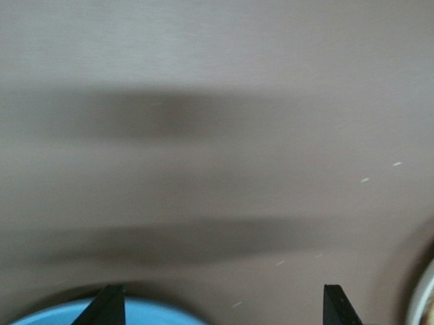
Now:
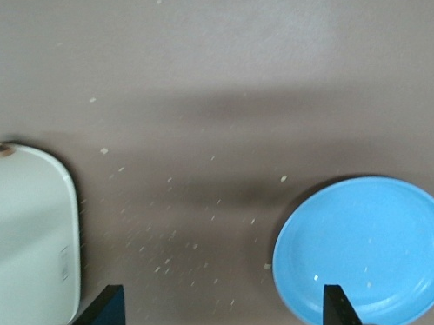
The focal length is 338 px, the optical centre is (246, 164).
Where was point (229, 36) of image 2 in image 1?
out of view
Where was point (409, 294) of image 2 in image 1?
out of view
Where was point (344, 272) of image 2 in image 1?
out of view
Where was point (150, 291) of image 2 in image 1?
out of view
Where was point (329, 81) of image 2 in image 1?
[33, 133]
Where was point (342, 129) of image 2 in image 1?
[64, 214]
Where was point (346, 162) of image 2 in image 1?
[76, 265]
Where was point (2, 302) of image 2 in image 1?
out of view
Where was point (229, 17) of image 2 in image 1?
out of view
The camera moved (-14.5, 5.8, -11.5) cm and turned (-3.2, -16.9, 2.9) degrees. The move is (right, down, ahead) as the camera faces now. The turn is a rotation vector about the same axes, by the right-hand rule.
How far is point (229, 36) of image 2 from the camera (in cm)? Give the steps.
Match in image 1: out of view, so can't triangulate
Depth ~ 32.6 cm
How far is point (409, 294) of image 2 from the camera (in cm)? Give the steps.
Match in image 1: out of view, so can't triangulate
Depth ~ 39.0 cm
